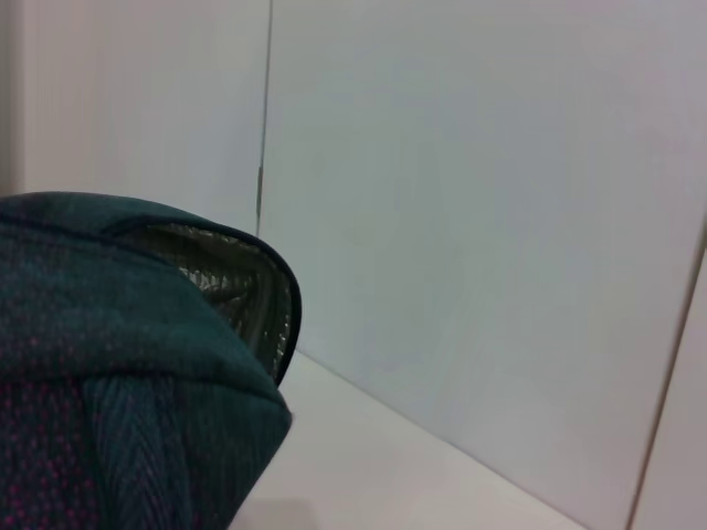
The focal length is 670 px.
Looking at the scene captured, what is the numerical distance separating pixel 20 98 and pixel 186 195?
1.851 feet

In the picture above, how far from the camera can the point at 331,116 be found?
480 mm

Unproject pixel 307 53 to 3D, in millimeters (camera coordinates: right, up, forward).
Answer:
(-39, 158, 494)

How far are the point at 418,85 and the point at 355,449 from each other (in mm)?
241

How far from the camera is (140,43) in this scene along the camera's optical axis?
711mm

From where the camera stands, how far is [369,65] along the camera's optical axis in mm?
446

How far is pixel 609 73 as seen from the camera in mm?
326

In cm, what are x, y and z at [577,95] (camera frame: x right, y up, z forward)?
(10.9, 8.7, 34.0)

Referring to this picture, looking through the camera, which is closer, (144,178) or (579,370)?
(579,370)

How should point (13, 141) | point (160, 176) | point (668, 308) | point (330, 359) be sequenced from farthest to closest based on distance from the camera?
point (13, 141) → point (160, 176) → point (330, 359) → point (668, 308)

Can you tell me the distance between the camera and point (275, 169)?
0.540 m

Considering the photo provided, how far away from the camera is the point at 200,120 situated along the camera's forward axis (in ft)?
2.063

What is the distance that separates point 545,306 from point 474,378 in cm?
7.3

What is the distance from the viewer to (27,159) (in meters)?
1.049

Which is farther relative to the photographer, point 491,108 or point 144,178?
point 144,178

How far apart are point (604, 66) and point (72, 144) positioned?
2.502 ft

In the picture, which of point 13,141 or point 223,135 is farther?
point 13,141

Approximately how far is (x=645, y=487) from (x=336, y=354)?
24.2cm

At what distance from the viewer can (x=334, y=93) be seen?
0.477 meters

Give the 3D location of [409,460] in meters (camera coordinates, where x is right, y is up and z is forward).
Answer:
(0.032, -0.127, 0.442)

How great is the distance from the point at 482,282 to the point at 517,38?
0.138 m

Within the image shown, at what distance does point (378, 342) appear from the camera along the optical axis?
18.80 inches

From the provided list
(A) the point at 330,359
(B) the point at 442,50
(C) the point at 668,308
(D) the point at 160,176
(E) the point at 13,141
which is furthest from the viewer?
(E) the point at 13,141
